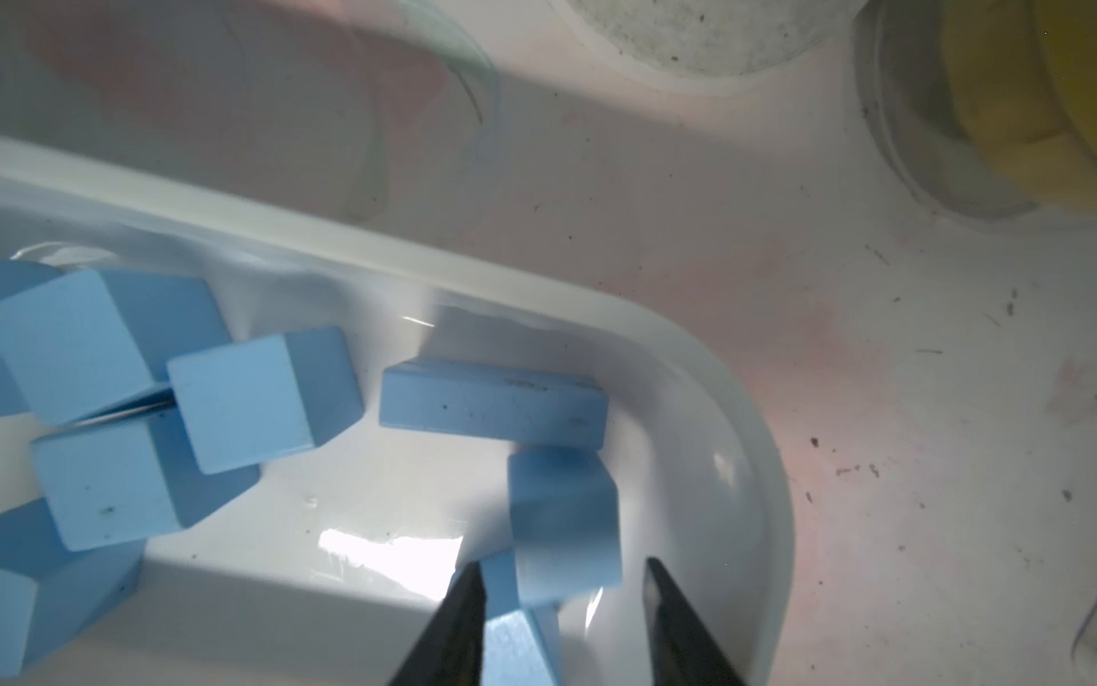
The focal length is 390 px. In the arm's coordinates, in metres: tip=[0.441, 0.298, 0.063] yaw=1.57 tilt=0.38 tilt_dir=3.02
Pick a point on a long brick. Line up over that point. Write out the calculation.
Long brick: at (493, 403)
Where the gripper would land: (554, 548)
Offset right in the image ≈ -0.016 m
Offset up in the image ≈ 0.038 m
Image right, in the arm's axes = (cos(yaw), sin(yaw)) = (cos(1.57), sin(1.57)) = (0.001, 1.000)
Image up, in the arm's axes = (-sin(yaw), cos(yaw)) = (-1.000, 0.001)
Move = offset right · image right + offset up · image up = -0.016 · (0.001, 1.000) + 0.038 · (-1.000, 0.001) = (-0.038, -0.016) m
Target = tip + move = (0.441, 0.298) + (-0.038, -0.016) = (0.403, 0.282) m
Distance to move = √((-0.038)² + (-0.016)²) = 0.041 m
Lined up already (within 0.02 m)? 0.041 ≥ 0.02, so no
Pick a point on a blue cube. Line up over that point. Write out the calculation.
Blue cube: at (517, 645)
Where the gripper would land: (554, 548)
Offset right in the image ≈ -0.011 m
Offset up in the image ≈ -0.026 m
Image right, in the arm's axes = (cos(yaw), sin(yaw)) = (cos(1.57), sin(1.57)) = (0.001, 1.000)
Image up, in the arm's axes = (-sin(yaw), cos(yaw)) = (-1.000, 0.001)
Move = offset right · image right + offset up · image up = -0.011 · (0.001, 1.000) + (-0.026) · (-1.000, 0.001) = (0.026, -0.011) m
Target = tip + move = (0.441, 0.298) + (0.026, -0.011) = (0.467, 0.287) m
Distance to move = √(0.026² + (-0.011)²) = 0.028 m
Lined up already (within 0.02 m)? 0.028 ≥ 0.02, so no
